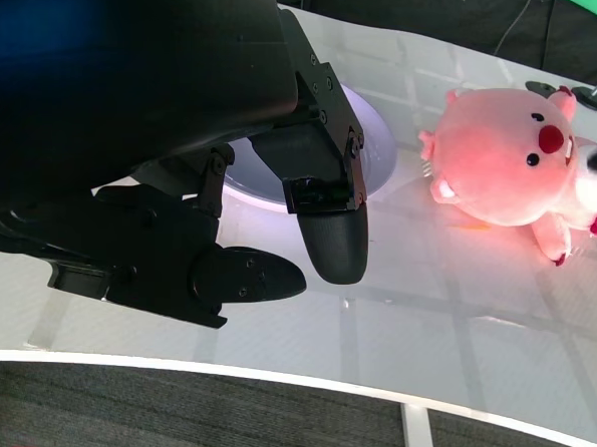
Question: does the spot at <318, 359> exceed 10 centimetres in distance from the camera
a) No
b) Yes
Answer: b)

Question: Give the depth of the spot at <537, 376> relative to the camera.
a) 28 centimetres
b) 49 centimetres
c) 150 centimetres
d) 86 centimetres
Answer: a)

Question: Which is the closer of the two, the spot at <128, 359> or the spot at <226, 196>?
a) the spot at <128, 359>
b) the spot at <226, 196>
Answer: a)

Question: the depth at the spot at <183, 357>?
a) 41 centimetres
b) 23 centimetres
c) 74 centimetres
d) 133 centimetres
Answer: b)

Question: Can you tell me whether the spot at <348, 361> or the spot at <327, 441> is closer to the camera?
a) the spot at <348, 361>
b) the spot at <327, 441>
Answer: a)

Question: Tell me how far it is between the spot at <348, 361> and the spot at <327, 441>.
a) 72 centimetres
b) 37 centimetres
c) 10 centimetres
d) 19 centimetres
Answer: a)

